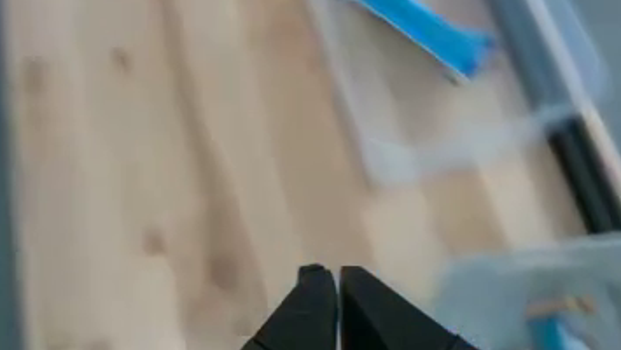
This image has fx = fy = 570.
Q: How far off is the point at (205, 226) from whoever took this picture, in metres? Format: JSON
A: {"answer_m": 0.379}
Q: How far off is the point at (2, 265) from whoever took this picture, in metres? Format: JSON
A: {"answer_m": 0.369}
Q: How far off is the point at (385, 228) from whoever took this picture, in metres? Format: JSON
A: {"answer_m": 0.379}
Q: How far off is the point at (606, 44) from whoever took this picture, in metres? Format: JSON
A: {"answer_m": 1.390}
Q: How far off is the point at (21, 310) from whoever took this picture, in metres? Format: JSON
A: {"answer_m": 0.359}
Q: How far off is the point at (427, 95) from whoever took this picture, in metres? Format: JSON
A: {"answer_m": 0.409}
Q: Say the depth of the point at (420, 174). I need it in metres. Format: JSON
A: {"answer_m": 0.391}
